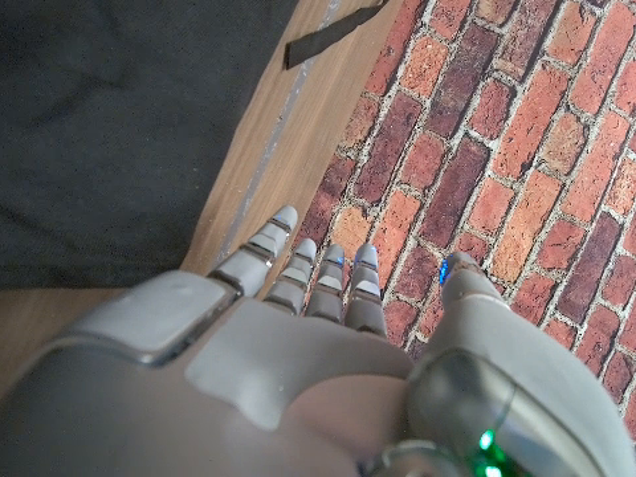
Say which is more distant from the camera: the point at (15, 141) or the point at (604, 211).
the point at (604, 211)
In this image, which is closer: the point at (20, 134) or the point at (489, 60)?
the point at (20, 134)
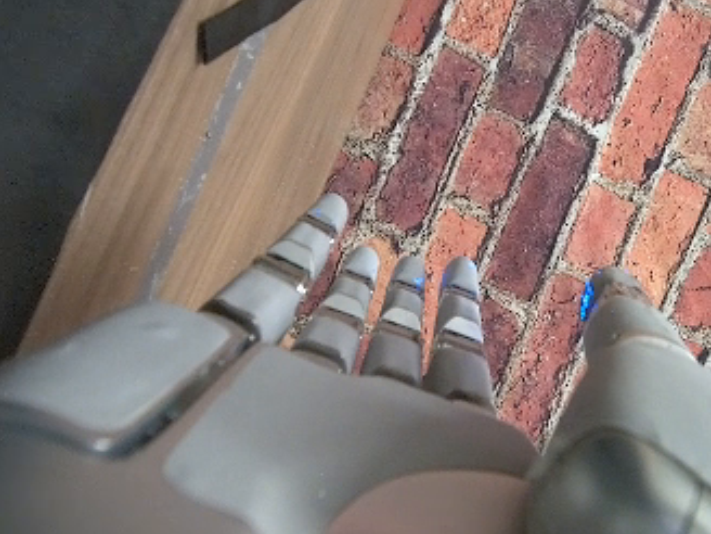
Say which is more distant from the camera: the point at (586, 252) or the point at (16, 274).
the point at (586, 252)
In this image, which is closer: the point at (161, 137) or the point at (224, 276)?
the point at (161, 137)
